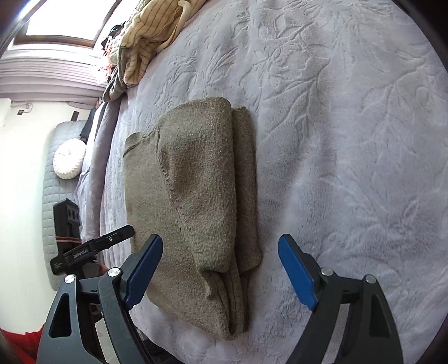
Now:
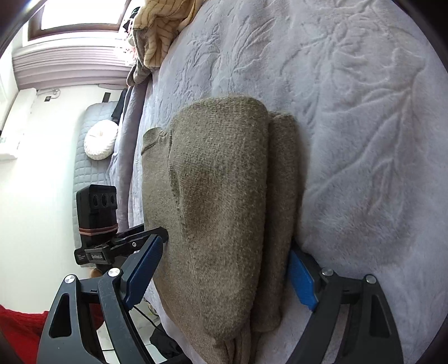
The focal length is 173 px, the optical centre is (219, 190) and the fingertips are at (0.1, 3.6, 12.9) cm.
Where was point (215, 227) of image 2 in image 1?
[200, 180]
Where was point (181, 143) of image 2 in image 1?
[171, 130]
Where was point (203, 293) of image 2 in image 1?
[194, 236]
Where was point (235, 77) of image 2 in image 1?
[208, 88]
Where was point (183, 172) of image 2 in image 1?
[174, 146]
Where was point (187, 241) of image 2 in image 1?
[175, 203]
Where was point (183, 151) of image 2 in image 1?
[174, 133]
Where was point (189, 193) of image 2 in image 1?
[180, 159]
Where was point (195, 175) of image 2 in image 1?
[184, 146]
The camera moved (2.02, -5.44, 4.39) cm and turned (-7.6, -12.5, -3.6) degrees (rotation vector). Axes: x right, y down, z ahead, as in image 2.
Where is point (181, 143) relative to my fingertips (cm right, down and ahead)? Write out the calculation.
In image 1: (171, 130)
Lens distortion: too large to triangulate
Depth by eye ≈ 12.6 cm
Right of the camera ≈ -2.9 cm
Down from the camera ≈ -3.6 cm
Offset = (right, down, depth) - fingertips = (-2.9, -3.6, 12.6) - (0.1, 3.6, 12.9) = (-3.0, -7.2, -0.3) cm
Is that point where the fingertips would close? no
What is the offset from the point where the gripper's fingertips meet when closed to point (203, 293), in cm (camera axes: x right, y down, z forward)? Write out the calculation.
In image 1: (194, 236)
Lens distortion: too large to triangulate
Depth by eye ≈ 11.1 cm
Right of the camera ≈ -1.2 cm
Down from the camera ≈ 7.5 cm
Offset = (right, down, depth) - fingertips = (-1.2, 7.5, 11.1) - (0.1, 3.6, 12.9) = (-1.3, 3.9, -1.8) cm
Is that point where the fingertips would close? no
